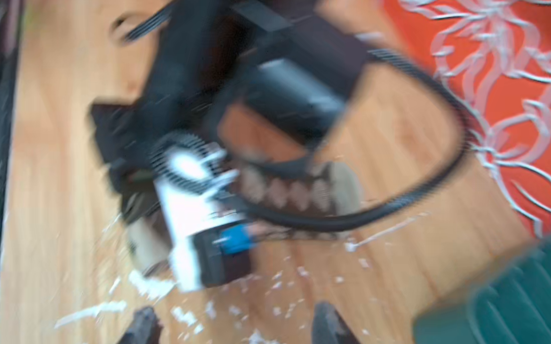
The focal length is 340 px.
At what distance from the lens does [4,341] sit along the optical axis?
0.231 m

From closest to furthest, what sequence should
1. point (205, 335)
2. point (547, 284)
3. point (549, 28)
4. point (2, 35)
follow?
point (205, 335), point (2, 35), point (547, 284), point (549, 28)

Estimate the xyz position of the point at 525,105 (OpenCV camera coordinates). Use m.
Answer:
(0.416, -0.110, 0.611)

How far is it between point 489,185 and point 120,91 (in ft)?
1.913

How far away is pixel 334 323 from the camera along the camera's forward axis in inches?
3.53

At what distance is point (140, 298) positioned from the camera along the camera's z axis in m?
0.284

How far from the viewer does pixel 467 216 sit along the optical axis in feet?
1.747

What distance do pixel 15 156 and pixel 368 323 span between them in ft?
1.227

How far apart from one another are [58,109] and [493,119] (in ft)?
2.298

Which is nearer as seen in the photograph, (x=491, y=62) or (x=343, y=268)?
(x=343, y=268)

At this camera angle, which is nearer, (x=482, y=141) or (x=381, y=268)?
(x=381, y=268)

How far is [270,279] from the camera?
1.136 feet

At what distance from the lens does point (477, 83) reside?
669mm

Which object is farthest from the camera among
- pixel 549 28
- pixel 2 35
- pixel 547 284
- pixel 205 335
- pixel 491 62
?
pixel 491 62

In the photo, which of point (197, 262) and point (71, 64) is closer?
point (197, 262)

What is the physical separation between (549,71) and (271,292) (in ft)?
1.855

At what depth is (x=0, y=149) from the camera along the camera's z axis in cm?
28.1

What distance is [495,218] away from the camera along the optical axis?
0.562m

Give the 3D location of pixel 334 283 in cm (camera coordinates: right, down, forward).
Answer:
(5.9, 10.7, 37.9)

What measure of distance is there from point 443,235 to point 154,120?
0.424 meters

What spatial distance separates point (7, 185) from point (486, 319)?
465mm

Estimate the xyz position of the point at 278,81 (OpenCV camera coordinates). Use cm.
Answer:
(0.1, -4.6, 17.8)

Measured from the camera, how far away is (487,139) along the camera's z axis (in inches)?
26.21
